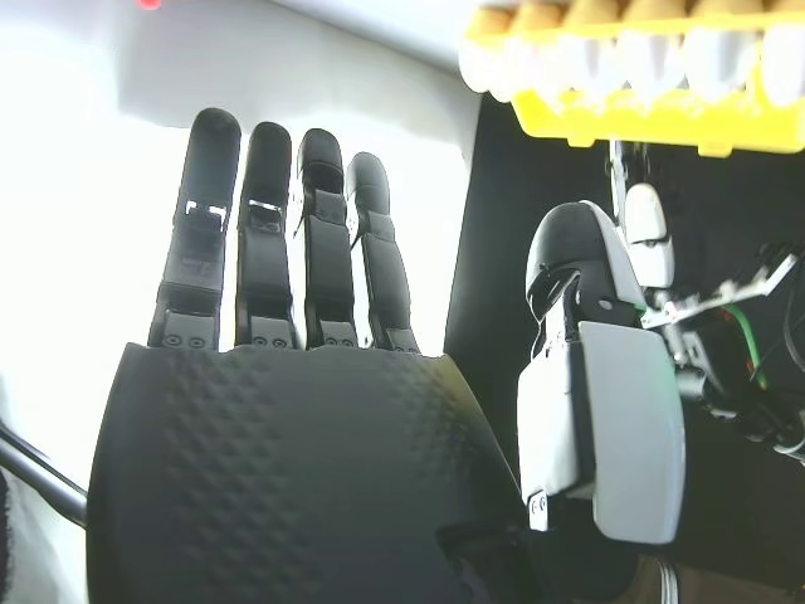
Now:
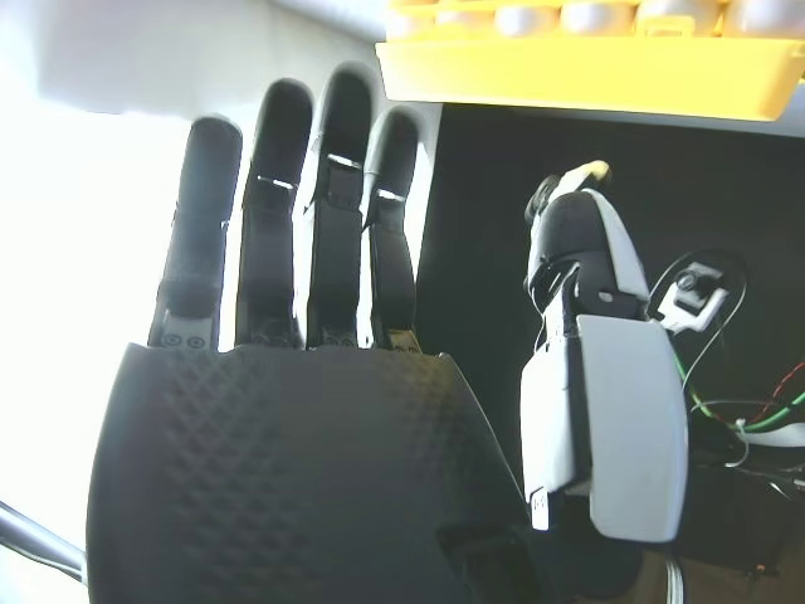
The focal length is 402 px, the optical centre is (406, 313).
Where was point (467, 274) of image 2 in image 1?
[502, 278]
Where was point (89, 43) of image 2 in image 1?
[162, 64]
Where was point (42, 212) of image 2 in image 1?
[118, 218]
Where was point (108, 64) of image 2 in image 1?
[178, 83]
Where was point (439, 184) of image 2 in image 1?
[476, 189]
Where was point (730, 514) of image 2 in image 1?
[773, 527]
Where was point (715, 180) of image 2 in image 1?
[756, 183]
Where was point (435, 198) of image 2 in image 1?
[472, 203]
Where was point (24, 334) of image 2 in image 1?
[100, 329]
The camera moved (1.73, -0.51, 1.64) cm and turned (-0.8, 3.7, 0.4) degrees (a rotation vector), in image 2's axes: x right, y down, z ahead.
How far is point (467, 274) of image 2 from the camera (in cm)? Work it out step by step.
In image 1: (502, 278)
Lens distortion: small
Without the rotation = (502, 278) rotated by (0.8, -3.7, -0.4) degrees = (475, 272)
Disparity in x = 475 - 467 = 8 px, too small to triangulate
Depth ≈ 66.3 cm
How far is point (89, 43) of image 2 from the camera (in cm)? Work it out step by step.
In image 1: (162, 64)
Lens distortion: too large to triangulate
Depth ≈ 29.8 cm
